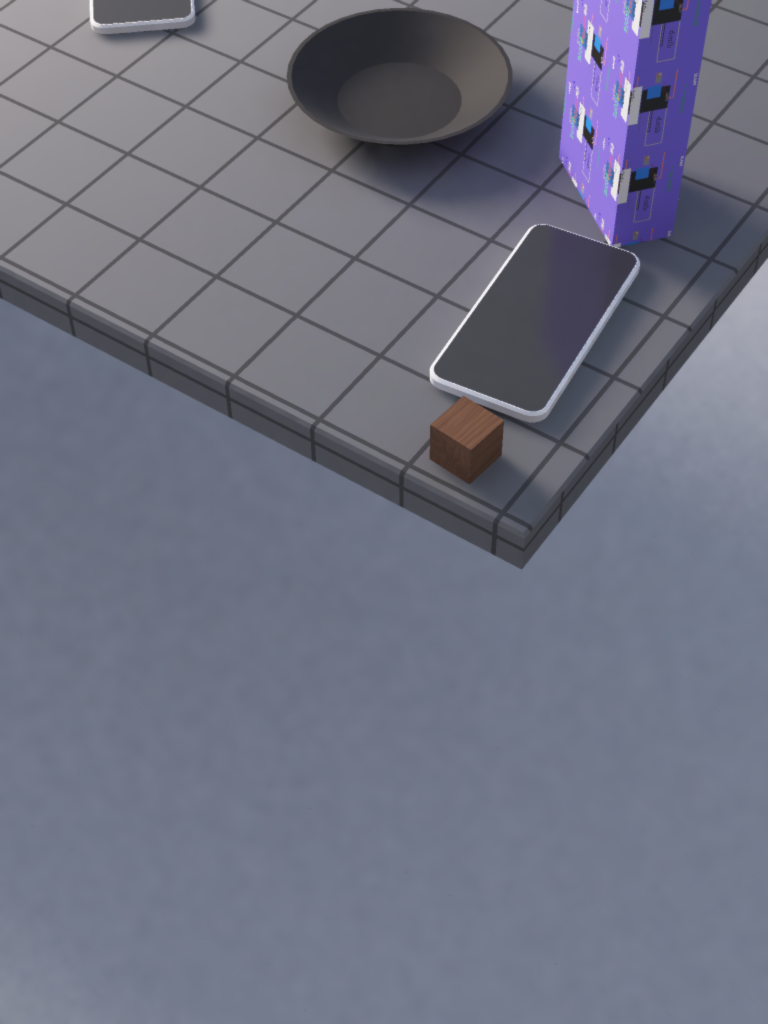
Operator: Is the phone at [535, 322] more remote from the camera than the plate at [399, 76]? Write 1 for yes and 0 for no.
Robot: 0
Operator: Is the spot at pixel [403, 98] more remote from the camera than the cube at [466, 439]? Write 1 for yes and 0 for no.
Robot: 1
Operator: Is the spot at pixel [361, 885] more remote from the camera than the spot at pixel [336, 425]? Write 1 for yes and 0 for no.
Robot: 1
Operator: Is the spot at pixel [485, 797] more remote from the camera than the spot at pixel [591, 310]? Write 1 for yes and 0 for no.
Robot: 1
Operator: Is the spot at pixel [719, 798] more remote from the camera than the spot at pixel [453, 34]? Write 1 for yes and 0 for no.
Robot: 1
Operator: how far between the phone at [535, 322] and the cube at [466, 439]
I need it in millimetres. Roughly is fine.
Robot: 116 millimeters
